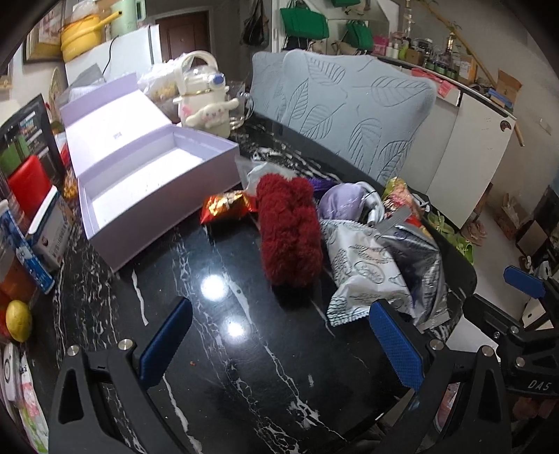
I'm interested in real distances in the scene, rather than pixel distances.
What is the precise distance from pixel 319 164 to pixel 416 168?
140.7cm

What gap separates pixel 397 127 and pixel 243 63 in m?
2.833

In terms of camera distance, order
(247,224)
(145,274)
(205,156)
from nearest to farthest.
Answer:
(145,274) → (247,224) → (205,156)

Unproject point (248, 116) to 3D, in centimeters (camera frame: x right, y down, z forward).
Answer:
(-7.0, -28.0, 44.2)

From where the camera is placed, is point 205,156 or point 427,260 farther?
point 205,156

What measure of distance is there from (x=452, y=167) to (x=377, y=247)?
148.1 centimetres

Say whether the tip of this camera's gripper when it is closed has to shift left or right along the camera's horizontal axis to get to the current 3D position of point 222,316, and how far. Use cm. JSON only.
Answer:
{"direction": "left", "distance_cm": 4.9}

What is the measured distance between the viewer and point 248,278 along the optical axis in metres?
0.201

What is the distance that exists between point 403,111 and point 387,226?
338 mm

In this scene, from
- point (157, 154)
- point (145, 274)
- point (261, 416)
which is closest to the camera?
point (261, 416)

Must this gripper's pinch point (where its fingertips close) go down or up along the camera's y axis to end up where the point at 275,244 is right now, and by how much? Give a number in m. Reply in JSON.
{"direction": "up", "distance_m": 0.029}

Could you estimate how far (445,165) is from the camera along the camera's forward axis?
1.078 meters

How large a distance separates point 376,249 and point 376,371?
10.5cm

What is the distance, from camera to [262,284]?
197mm

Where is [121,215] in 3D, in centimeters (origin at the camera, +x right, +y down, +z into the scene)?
(-16.3, -2.2, 18.0)

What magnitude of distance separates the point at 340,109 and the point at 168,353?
0.560 m

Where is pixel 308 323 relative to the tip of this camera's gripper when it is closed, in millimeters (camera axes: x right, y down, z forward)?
(26, 40, 42)

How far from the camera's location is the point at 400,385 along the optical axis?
12.7cm

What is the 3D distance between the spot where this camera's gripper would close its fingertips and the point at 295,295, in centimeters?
6.4

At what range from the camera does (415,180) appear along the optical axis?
4.424 ft

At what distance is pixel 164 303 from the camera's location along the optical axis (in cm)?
18.0

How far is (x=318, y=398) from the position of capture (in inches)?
5.07

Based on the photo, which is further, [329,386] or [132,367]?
[329,386]

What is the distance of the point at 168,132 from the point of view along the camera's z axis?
14.13 inches

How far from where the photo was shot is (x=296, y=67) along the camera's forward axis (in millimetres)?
472

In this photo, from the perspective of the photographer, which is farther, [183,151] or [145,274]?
[183,151]

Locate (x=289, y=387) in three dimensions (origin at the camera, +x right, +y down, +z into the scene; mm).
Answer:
(8, 117, 135)
